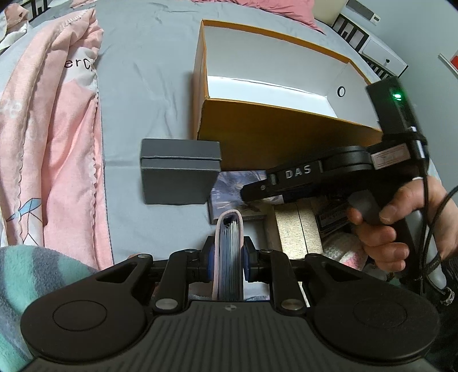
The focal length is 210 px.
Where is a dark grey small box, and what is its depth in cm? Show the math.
Location: (178, 171)
Endpoints: (141, 171), (219, 173)
Apparent span = sqrt((219 - 141)**2 + (173 - 171)**2) = 78 px
Actual span ~ 7.1 cm
Distance = focal length * actual span / apparent span = 210 * 7.1 / 78 = 19.1 cm
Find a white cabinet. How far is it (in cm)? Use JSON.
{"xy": [381, 51], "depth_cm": 86.8}
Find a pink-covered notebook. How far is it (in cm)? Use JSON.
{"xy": [229, 245], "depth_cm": 13.6}
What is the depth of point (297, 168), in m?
0.166
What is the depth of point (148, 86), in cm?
31.5
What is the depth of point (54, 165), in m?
0.187
